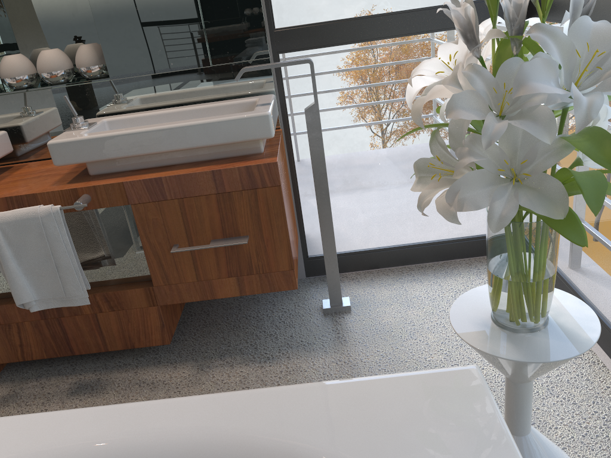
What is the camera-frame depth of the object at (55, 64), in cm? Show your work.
Edges: (36, 66), (73, 66)
Real span across the view ≈ 14.9 cm
Span in the image = 73 - 36 = 37 px
Focal length ≈ 530 px
Distance from the camera = focal length × real span / span in the image = 530 × 14.9 / 37 = 213.4 cm
